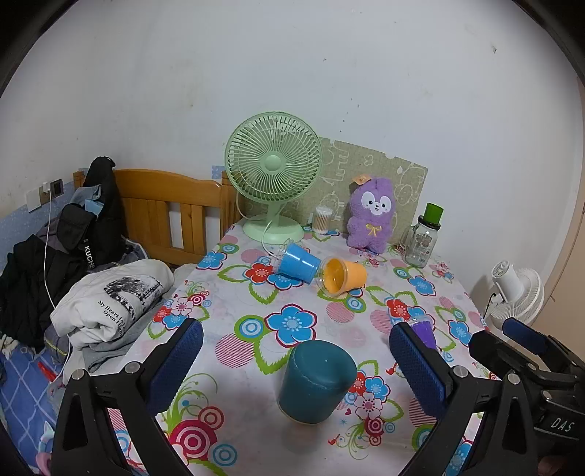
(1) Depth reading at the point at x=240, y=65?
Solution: about 19.7 inches
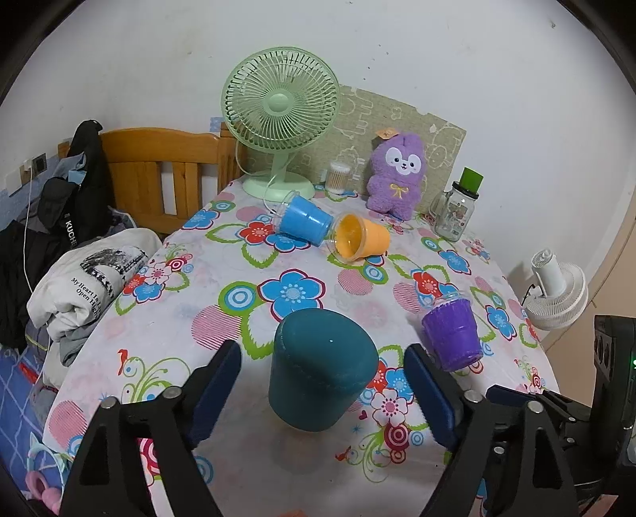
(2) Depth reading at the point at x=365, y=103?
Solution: about 19.4 inches
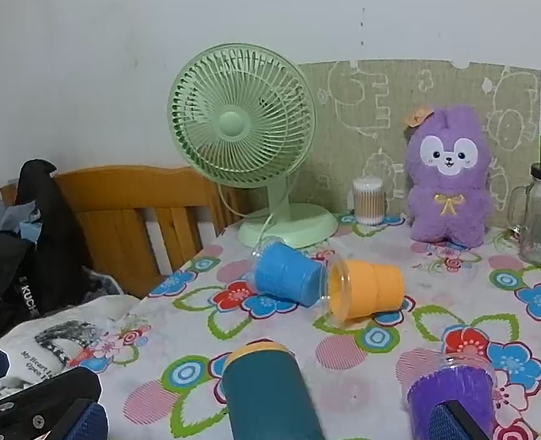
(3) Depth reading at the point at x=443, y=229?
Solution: about 21.9 inches
